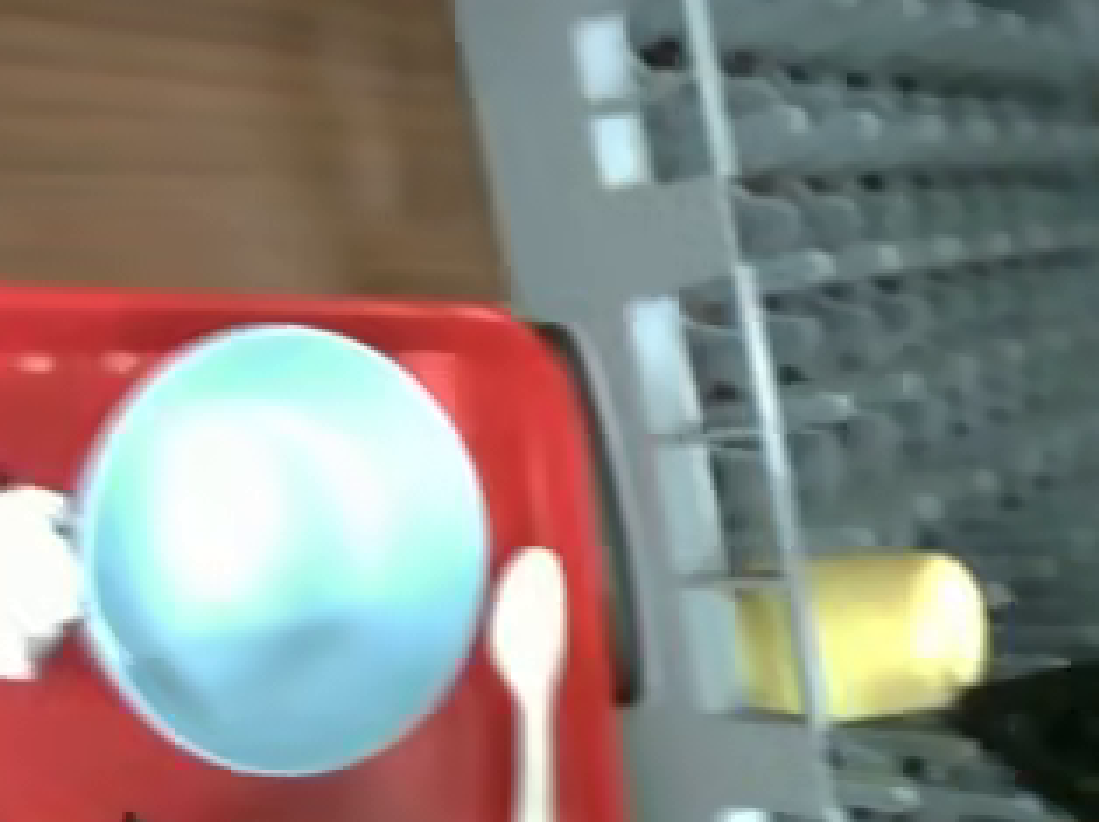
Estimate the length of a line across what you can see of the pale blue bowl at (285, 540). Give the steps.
Real size ≈ 11.8 cm
Opposite edges: (283, 327), (283, 774)
Size in the image = 774 - 327 = 447 px
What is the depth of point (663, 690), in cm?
42.5
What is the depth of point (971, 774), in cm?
57.2
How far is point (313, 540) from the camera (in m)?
0.35
